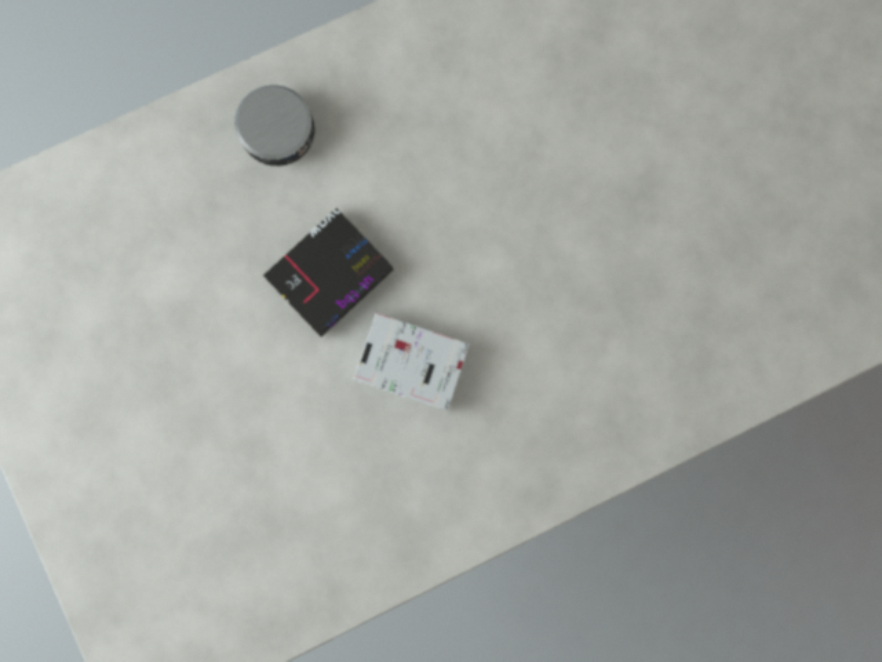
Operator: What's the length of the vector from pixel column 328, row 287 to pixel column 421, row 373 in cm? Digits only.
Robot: 14
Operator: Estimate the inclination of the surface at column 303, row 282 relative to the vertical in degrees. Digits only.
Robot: 90
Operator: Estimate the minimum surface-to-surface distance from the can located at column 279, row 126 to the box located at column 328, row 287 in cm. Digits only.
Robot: 7
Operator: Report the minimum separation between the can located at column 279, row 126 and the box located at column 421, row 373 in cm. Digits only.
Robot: 20
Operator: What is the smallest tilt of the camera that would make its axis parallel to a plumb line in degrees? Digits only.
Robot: 6
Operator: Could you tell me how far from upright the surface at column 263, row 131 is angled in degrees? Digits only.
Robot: 90
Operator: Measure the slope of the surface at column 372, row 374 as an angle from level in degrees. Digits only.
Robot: 0
